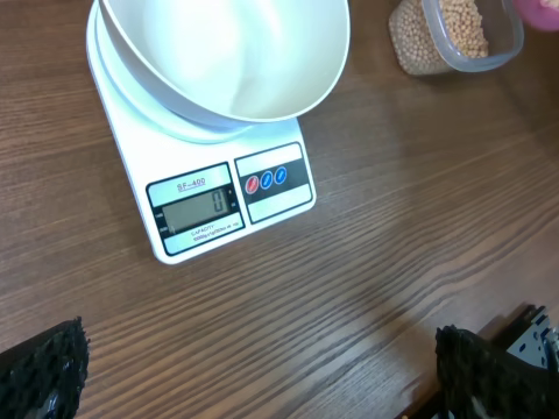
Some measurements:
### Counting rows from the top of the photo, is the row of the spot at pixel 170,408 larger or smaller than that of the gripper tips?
larger

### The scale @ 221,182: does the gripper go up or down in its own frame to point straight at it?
down

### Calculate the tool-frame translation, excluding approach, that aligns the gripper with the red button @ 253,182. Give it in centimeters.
1.4 cm to the left; 4.2 cm down

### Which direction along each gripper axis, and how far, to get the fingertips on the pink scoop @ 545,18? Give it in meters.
0.252 m to the right; 0.080 m up; 0.316 m forward

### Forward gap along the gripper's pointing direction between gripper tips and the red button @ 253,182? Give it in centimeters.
21.5 cm

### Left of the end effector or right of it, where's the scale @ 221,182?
left

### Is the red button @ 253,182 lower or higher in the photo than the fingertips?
higher

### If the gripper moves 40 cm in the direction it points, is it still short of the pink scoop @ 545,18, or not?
no

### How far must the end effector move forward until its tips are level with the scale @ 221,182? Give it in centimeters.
20.2 cm

